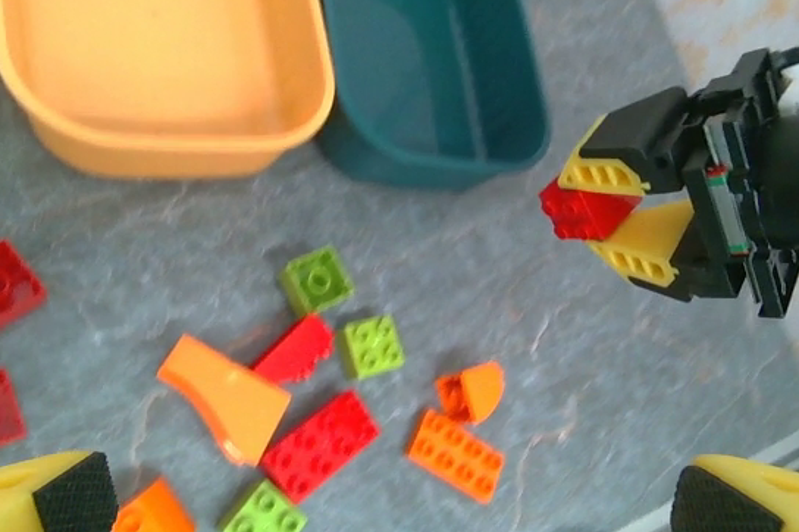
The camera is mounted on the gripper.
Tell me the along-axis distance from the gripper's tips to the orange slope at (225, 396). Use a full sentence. The orange slope at (225, 396) lies ahead of the gripper tips, along the gripper axis, by 15.9 cm.
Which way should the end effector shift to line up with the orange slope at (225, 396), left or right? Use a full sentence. With respect to the fingers, the orange slope at (225, 396) is located on the left.
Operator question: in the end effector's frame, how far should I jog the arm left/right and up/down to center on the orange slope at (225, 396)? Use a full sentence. The alignment correction needed for the orange slope at (225, 396) in the gripper frame is 8.3 cm to the left and 11.0 cm down.
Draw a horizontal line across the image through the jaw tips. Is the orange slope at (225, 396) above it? Yes.
